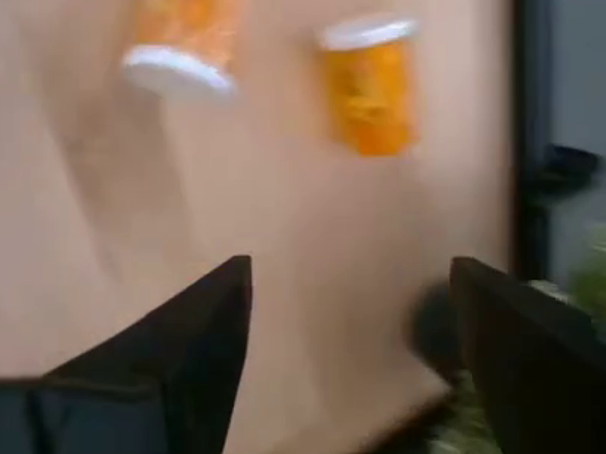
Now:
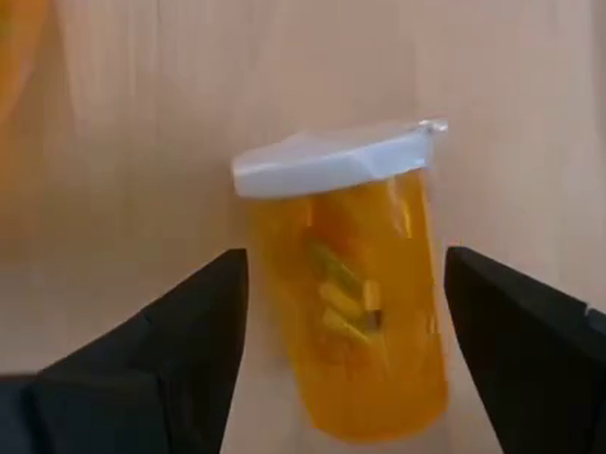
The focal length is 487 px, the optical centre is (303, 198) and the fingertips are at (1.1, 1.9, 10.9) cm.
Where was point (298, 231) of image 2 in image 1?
[354, 67]
